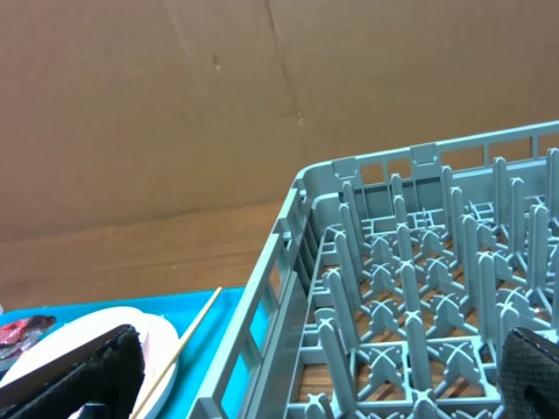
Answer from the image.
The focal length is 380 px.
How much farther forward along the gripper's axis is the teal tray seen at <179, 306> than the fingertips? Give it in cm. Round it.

27

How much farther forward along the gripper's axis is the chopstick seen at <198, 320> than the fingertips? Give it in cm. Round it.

21

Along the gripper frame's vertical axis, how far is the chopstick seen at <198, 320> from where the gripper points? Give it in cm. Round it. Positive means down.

18

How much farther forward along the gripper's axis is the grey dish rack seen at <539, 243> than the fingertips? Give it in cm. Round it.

19

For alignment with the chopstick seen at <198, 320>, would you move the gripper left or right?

left

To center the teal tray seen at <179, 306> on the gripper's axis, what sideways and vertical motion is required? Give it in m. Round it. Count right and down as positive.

(-0.16, 0.21)

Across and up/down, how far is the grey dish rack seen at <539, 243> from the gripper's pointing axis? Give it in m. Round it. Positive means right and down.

(0.18, 0.08)

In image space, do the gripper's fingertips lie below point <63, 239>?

yes

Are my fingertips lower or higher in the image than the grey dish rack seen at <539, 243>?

lower

